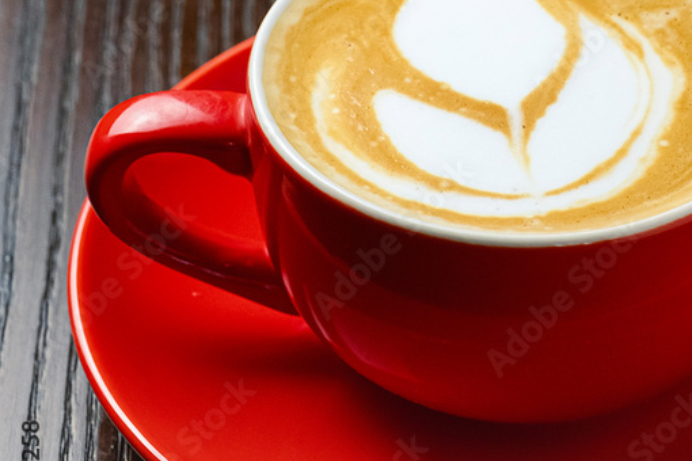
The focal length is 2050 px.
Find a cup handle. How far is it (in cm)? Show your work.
Pixel: (163, 224)
Endpoints: (130, 99), (274, 308)
Apparent span = √((274 − 130)² + (308 − 99)²) = 254 px
Actual span ≈ 4.3 cm
Depth = focal length × actual span / apparent span = 2050 × 4.3 / 254 = 34.7 cm
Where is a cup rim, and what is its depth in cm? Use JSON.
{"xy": [516, 235], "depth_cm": 31.8}
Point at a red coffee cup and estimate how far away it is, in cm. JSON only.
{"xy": [456, 275], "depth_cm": 32.2}
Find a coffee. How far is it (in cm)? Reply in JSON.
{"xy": [528, 73], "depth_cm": 36.2}
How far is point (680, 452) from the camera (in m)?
0.341
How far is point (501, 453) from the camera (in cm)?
34.3
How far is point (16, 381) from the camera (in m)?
0.369
